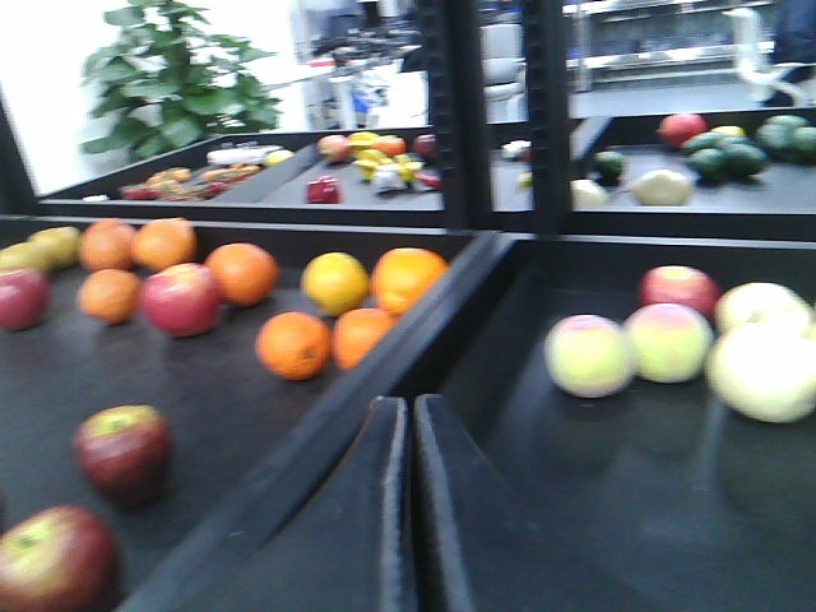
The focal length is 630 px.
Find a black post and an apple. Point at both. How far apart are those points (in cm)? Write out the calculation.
Black post: at (449, 24), depth: about 80.2 cm
Apple: at (180, 298), depth: about 79.6 cm
Offset across the image: about 48.5 cm
Depth offset = 80.2 - 79.6 = 0.6 cm
Distance = sqrt(offset across the image^2 + depth offset^2) = sqrt(48.5^2 + 0.6^2) = 48.5 cm
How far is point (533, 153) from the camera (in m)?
0.806
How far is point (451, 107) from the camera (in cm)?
84.1
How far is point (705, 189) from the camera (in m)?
1.135
